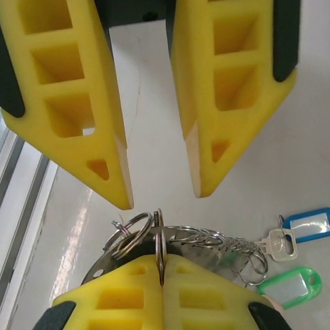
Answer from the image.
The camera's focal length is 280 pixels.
How far away from the fingertips is the silver key located at (x=281, y=245)? Use inches. Return JSON.
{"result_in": 6.1}
How far away from the fingertips is the blue tag located at (x=313, y=221)? Use inches. Return JSON.
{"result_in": 6.8}
